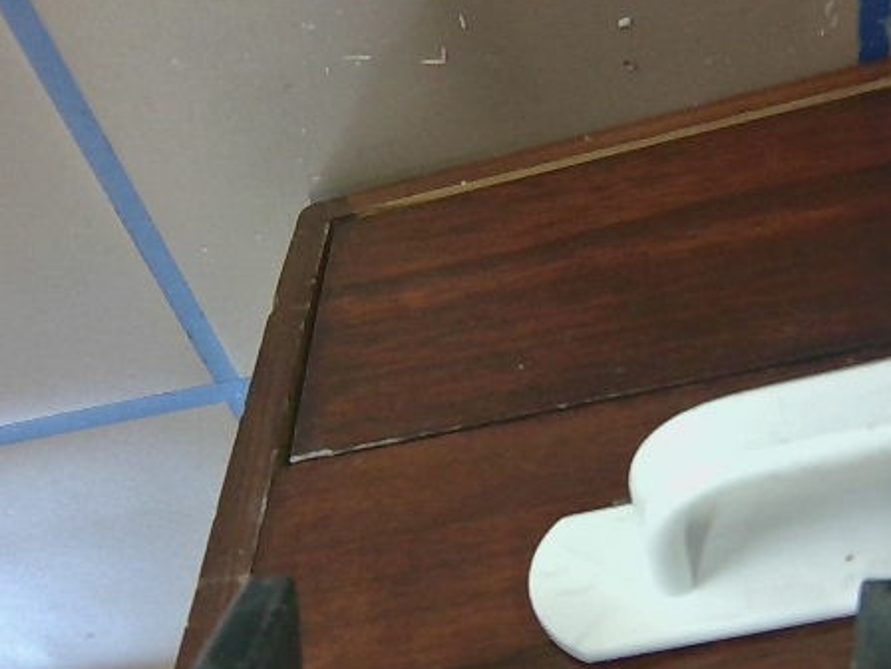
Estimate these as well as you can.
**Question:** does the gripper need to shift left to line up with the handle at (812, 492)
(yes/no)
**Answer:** no

